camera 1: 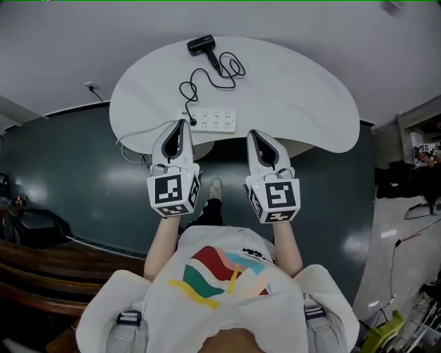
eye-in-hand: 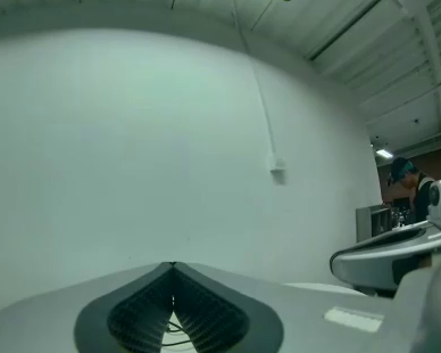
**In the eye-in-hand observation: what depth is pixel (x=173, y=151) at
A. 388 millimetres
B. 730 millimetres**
B

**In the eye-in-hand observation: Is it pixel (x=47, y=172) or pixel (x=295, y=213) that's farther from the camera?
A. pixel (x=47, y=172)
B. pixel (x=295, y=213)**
B

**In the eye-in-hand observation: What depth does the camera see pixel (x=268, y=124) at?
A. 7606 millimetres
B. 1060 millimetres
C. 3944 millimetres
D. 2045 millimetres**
B

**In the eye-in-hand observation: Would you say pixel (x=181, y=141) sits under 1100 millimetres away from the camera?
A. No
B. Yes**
B

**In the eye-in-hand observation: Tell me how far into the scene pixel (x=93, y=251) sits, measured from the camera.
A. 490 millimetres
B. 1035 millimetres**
A

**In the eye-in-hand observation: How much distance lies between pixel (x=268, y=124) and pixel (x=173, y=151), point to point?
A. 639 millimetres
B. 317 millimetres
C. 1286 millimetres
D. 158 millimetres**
A

